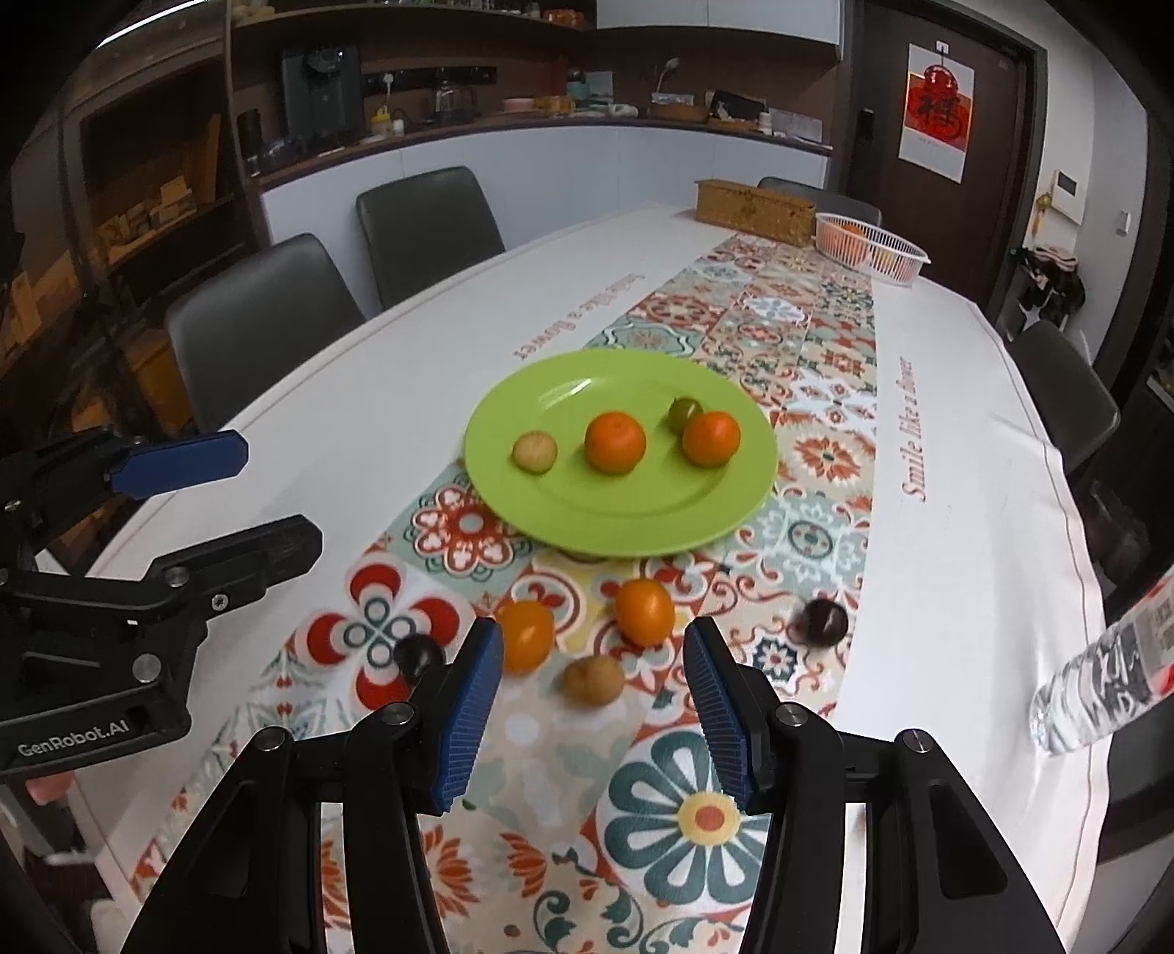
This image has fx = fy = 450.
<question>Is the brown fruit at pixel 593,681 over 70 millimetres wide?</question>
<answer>No.</answer>
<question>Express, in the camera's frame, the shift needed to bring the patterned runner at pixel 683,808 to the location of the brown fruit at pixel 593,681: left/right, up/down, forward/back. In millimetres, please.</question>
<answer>left by 41 / up by 60 / forward by 22</answer>
